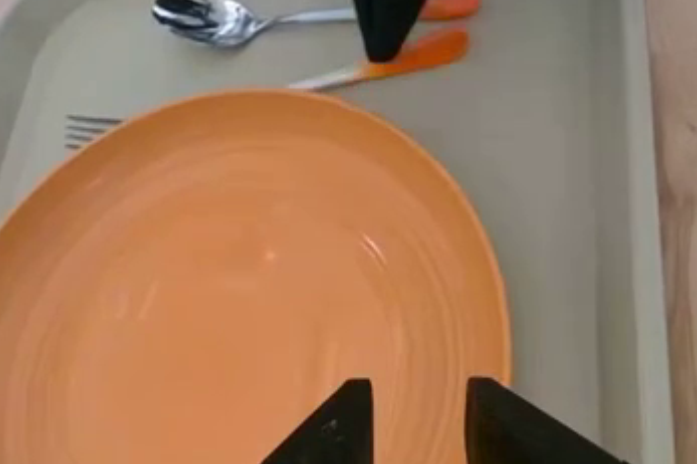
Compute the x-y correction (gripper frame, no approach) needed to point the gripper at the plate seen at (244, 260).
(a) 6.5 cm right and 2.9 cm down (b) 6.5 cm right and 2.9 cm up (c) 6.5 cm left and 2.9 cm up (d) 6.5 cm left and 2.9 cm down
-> d
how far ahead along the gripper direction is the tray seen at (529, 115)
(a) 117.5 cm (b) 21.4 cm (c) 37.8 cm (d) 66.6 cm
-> b
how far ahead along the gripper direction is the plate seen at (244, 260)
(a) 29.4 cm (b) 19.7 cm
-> b
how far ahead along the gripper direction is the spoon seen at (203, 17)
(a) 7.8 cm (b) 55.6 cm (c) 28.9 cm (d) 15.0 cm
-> c
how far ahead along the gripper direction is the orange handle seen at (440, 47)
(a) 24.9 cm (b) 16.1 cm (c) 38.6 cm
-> a
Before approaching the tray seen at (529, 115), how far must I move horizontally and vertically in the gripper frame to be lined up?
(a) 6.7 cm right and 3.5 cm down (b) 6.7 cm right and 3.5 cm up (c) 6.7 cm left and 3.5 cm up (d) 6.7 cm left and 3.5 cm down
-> b
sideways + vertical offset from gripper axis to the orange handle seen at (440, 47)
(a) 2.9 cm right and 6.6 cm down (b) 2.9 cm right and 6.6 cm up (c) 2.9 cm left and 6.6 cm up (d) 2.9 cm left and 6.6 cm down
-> b
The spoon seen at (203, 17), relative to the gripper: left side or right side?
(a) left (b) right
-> a
